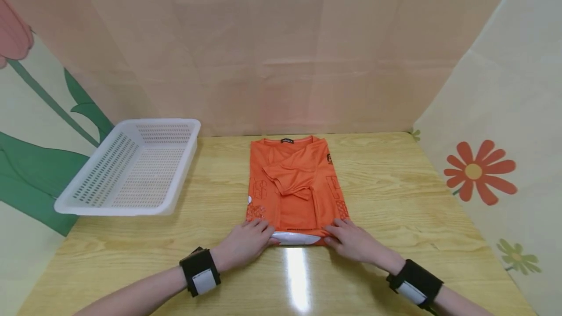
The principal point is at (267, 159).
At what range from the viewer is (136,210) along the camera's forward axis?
46.5 cm

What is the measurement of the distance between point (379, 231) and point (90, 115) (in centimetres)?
84.5

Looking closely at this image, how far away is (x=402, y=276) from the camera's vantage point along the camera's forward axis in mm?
332

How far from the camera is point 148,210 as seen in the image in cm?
46.6

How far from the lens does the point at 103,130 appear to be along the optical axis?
632mm

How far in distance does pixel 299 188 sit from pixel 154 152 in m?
0.508

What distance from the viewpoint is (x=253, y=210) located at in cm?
54.3

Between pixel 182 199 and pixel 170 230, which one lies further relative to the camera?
pixel 182 199

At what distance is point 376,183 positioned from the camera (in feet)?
1.933

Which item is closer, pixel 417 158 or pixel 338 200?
pixel 338 200

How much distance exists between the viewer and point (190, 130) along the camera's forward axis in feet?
2.228

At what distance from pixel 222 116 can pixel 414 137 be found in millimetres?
651

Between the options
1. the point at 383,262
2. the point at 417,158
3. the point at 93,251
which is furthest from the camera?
the point at 417,158

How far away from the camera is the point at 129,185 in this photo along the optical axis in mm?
617

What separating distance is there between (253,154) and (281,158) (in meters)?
0.094

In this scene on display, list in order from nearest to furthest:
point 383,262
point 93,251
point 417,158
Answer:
1. point 383,262
2. point 93,251
3. point 417,158

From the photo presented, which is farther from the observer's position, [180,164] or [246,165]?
[246,165]

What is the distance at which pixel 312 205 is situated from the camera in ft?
1.791

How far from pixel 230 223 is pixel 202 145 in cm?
32.4

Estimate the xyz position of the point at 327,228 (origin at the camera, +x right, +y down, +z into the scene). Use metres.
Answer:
(0.132, 0.170, 0.461)

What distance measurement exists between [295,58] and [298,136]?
28.4 cm

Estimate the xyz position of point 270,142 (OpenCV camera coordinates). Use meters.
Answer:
(0.008, -0.058, 0.701)

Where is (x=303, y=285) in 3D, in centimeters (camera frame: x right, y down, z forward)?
(35.9, 142.6, 212.8)
